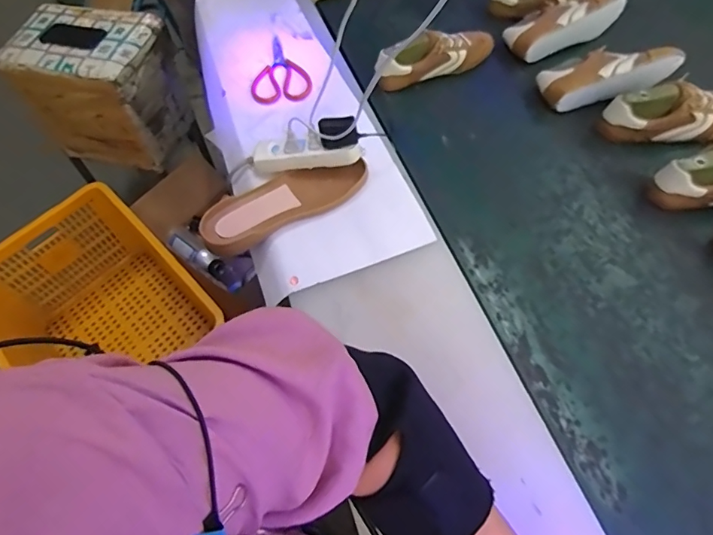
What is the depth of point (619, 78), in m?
0.827
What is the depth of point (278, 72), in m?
0.914
